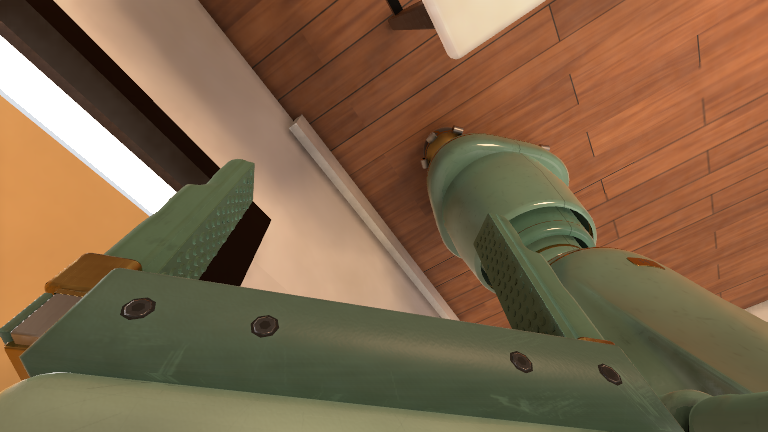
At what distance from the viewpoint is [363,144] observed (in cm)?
117.7

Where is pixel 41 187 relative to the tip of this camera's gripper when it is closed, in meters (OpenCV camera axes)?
(-0.377, -0.027, 0.201)

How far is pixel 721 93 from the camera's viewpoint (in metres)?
1.17

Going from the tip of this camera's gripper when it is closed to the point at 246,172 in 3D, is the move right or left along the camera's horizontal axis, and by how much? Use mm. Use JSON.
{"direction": "left", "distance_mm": 51}

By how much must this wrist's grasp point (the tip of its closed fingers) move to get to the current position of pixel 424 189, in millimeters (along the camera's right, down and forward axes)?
(170, -103, 1134)

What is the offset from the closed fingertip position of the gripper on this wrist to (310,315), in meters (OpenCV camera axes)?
(-0.009, 0.024, -0.092)

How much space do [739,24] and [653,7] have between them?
325 mm

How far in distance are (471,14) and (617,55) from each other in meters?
1.06

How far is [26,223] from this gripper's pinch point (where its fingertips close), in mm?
401

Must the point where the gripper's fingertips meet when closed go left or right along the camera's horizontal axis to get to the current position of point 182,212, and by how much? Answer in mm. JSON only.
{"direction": "left", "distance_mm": 57}

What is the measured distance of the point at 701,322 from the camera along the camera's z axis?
39.8cm

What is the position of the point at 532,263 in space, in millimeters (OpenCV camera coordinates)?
(57, 18, 122)

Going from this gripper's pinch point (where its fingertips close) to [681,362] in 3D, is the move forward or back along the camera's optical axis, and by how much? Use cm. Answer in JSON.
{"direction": "forward", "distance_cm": 18.5}

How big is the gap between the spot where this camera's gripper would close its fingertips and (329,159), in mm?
1003

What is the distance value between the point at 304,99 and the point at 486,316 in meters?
1.39

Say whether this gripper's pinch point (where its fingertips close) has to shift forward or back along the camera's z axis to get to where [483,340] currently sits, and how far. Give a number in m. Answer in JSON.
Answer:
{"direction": "back", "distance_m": 0.086}

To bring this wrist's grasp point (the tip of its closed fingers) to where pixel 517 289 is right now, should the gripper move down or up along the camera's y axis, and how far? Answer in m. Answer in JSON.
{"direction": "down", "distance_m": 0.032}

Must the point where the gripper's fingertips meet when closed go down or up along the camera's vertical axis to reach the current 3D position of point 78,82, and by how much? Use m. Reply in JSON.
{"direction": "up", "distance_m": 0.156}

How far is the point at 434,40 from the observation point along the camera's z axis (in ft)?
3.35

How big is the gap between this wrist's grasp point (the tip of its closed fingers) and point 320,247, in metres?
0.67
